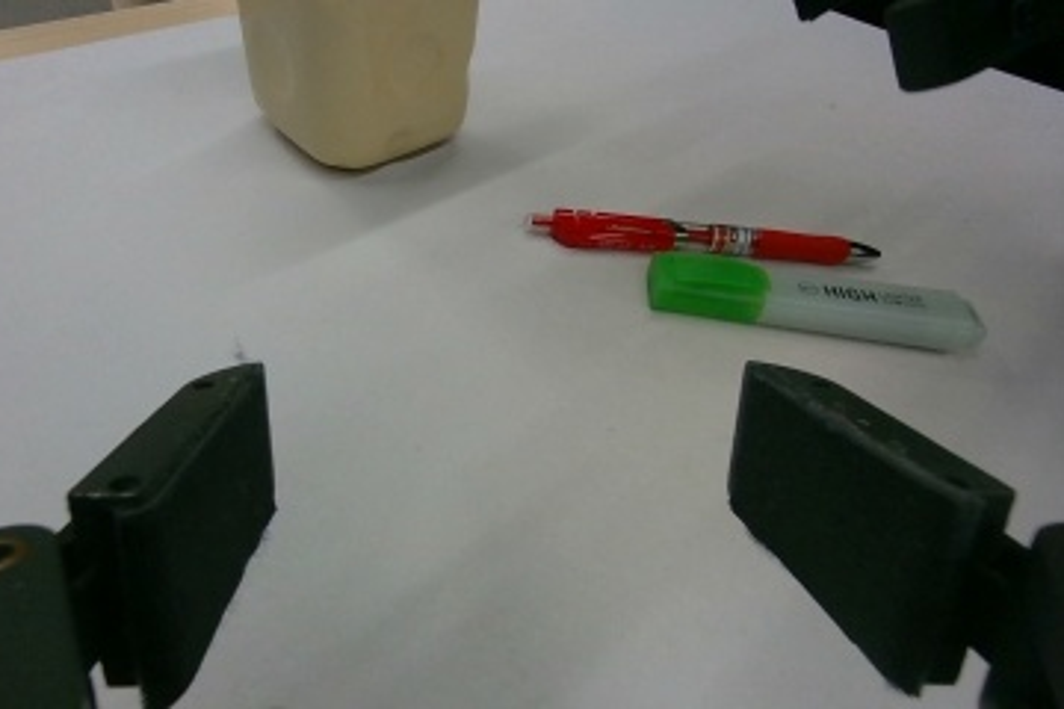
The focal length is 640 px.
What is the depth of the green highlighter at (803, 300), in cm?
23.0
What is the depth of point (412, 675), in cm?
15.0
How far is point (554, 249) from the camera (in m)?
0.265
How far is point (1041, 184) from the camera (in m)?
0.338
